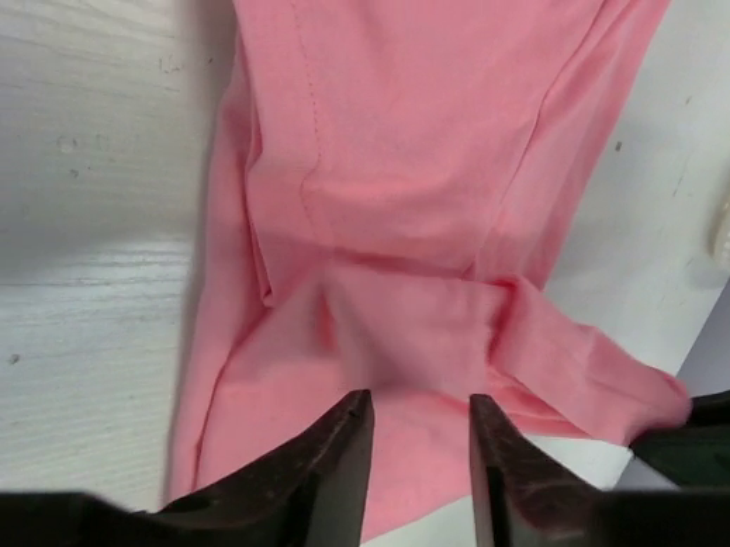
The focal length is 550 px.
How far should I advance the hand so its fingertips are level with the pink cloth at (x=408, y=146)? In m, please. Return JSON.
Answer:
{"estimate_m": 0.094}
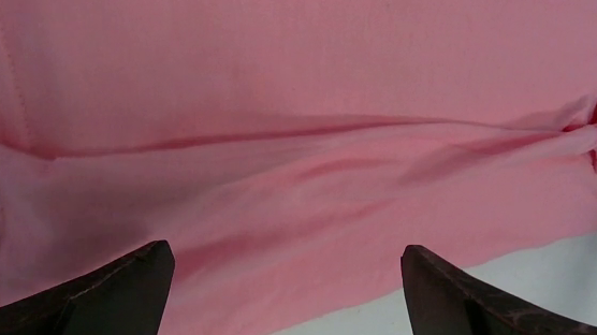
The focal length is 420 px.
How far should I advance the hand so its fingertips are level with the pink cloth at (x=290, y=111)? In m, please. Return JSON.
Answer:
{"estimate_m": 0.071}
